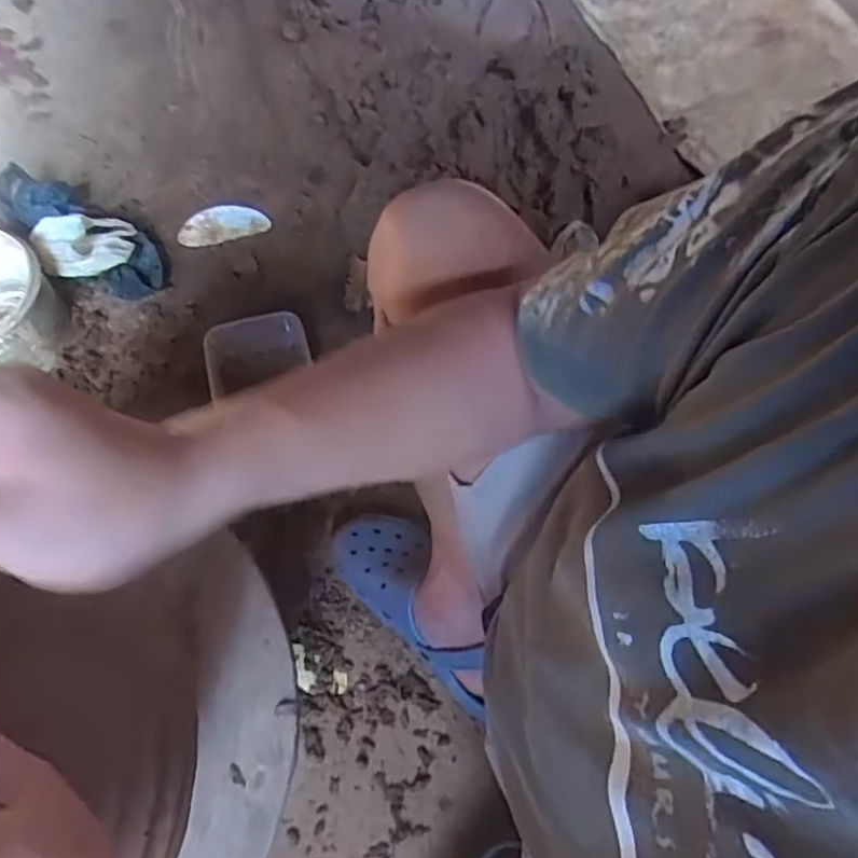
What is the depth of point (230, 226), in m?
1.013
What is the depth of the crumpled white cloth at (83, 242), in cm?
89.3
